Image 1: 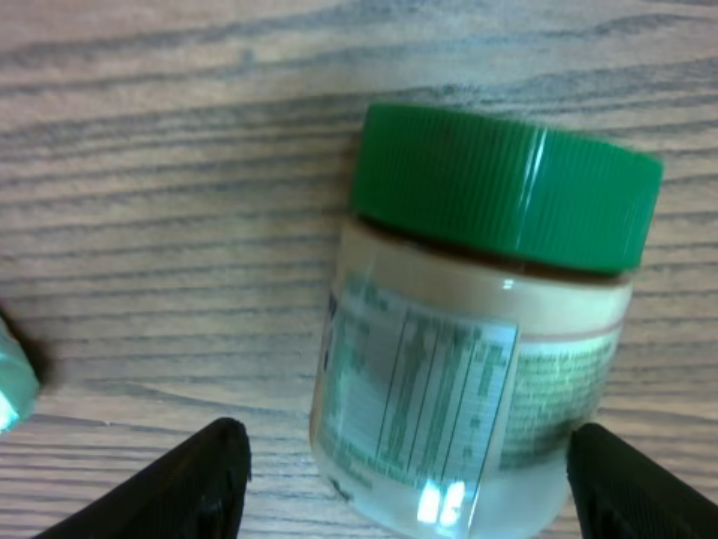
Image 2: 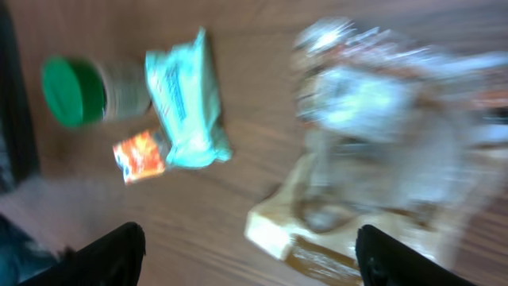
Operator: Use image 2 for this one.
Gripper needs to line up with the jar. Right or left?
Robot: Left
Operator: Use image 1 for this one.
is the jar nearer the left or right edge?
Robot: Right
